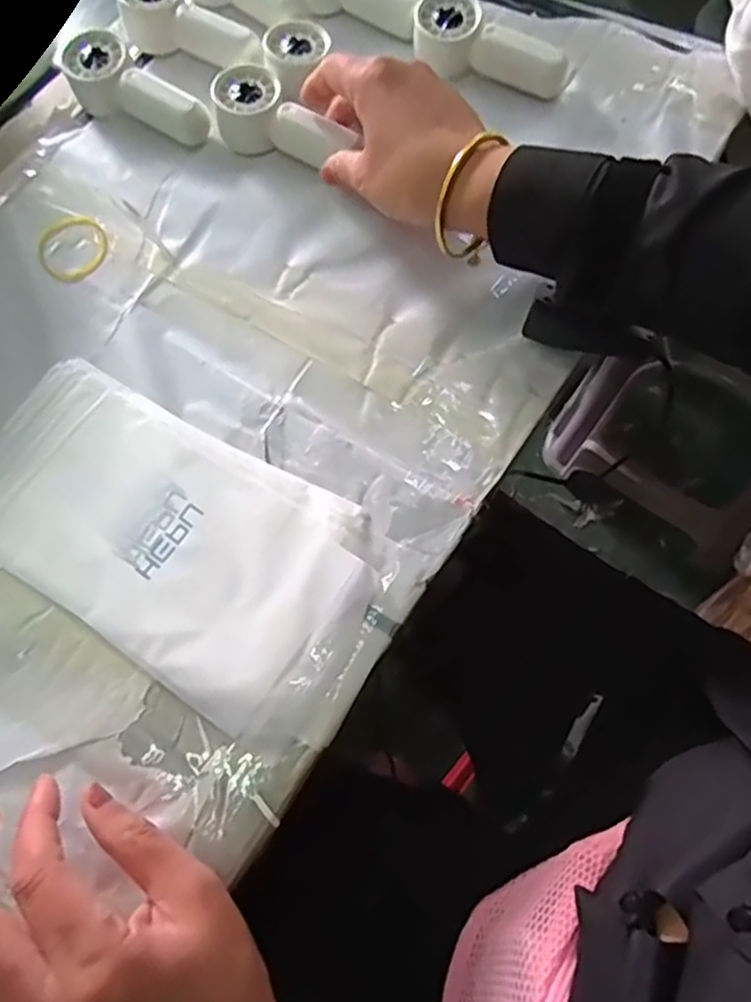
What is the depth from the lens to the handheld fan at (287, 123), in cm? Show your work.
Edges: (211, 82), (324, 163)
Real span across the view ~ 9.4 cm
Span in pixels = sqrt((324 - 211)**2 + (163 - 82)**2) = 139 px
Focal length ~ 690 px
Depth = focal length * real span / span in pixels = 690 * 9.4 / 139 = 46.7 cm
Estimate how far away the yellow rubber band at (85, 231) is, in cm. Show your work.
Edges: (37, 249), (109, 249)
Real span across the view ~ 4.7 cm
Span in pixels = 109 - 37 = 72 px
Depth = focal length * real span / span in pixels = 690 * 4.7 / 72 = 45.0 cm
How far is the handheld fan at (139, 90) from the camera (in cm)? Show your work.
Edges: (67, 42), (198, 146)
Real span across the view ~ 11.6 cm
Span in pixels = sqrt((198 - 67)**2 + (146 - 42)**2) = 167 px
Depth = focal length * real span / span in pixels = 690 * 11.6 / 167 = 47.9 cm
